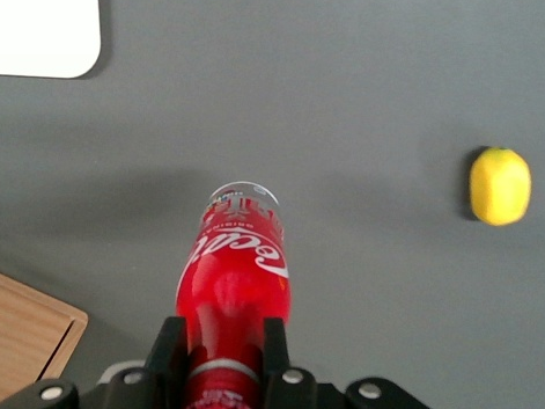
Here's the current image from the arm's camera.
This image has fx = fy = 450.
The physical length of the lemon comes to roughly 0.077 m.
